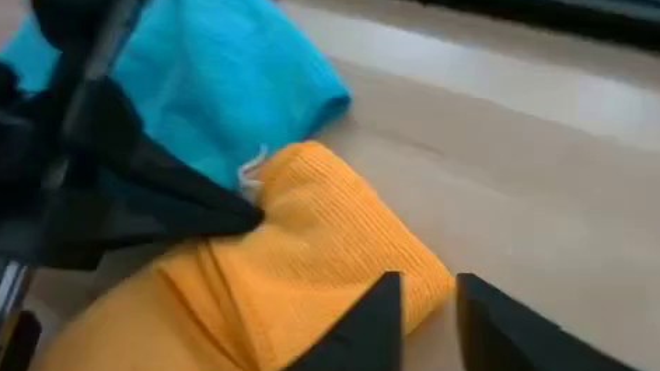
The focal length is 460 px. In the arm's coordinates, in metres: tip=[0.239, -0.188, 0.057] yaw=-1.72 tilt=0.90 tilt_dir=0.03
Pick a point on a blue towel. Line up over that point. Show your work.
Blue towel: at (236, 90)
Spot straight below the gripper: (466, 356)
Error right in the picture ≈ -0.106 m
Error up in the picture ≈ 0.133 m
Picture right, in the arm's axes = (cos(yaw), sin(yaw)) = (cos(-1.72), sin(-1.72)) = (-0.149, -0.989)
Picture up, in the arm's axes = (-sin(yaw), cos(yaw)) = (0.989, -0.149)
Move = error right * picture right + error up * picture up = -0.106 * (-0.149, -0.989) + 0.133 * (0.989, -0.149) = (0.147, 0.085) m
Goal = tip + move = (0.239, -0.188) + (0.147, 0.085) = (0.386, -0.103) m
Distance to move = sqrt(0.147^2 + 0.085^2) = 0.170 m
Lined up before the move (within 0.02 m)? 0.170 >= 0.02, so no
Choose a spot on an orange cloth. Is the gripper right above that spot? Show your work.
Orange cloth: at (205, 325)
Spot straight below the gripper: (466, 356)
Error right in the picture ≈ -0.094 m
Error up in the picture ≈ 0.009 m
Picture right, in the arm's axes = (cos(yaw), sin(yaw)) = (cos(-1.72), sin(-1.72)) = (-0.149, -0.989)
Picture up, in the arm's axes = (-sin(yaw), cos(yaw)) = (0.989, -0.149)
Move = error right * picture right + error up * picture up = -0.094 * (-0.149, -0.989) + 0.009 * (0.989, -0.149) = (0.023, 0.092) m
Goal = tip + move = (0.239, -0.188) + (0.023, 0.092) = (0.262, -0.096) m
Distance to move = sqrt(0.023^2 + 0.092^2) = 0.095 m
Lined up (within 0.02 m)? 0.095 >= 0.02, so no
